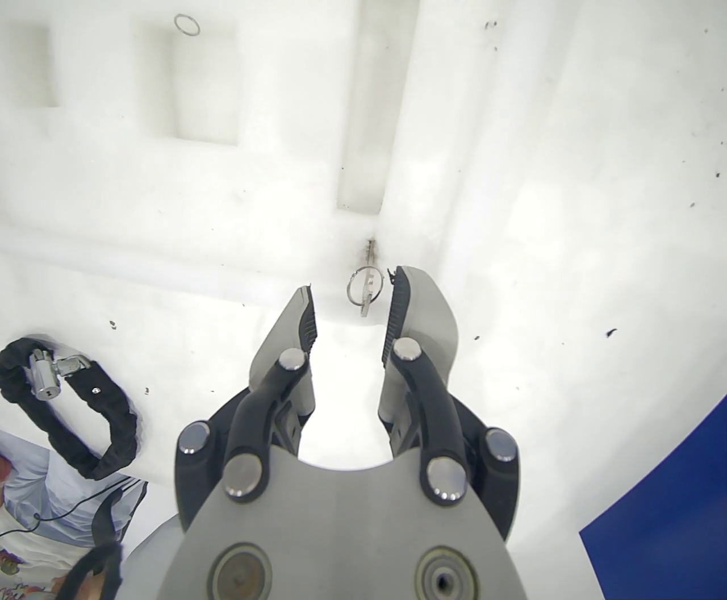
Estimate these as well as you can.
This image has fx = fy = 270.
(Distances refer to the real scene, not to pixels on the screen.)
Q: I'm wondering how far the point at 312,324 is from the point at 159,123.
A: The point at 312,324 lies at a distance from the point at 159,123 of about 6.0 inches.
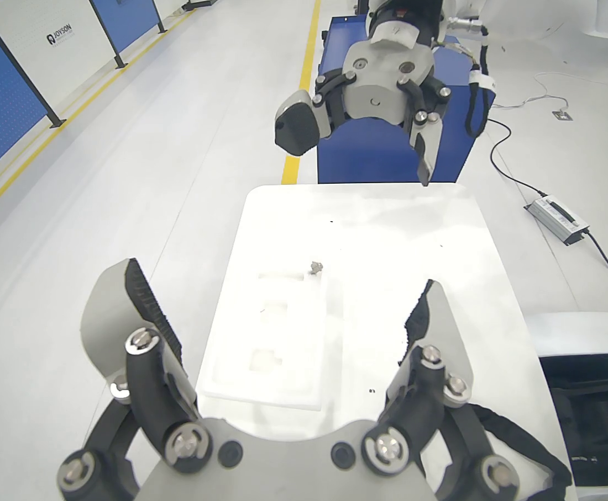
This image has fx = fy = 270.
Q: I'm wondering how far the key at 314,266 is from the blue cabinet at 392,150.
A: The key at 314,266 lies at a distance from the blue cabinet at 392,150 of about 15.9 inches.
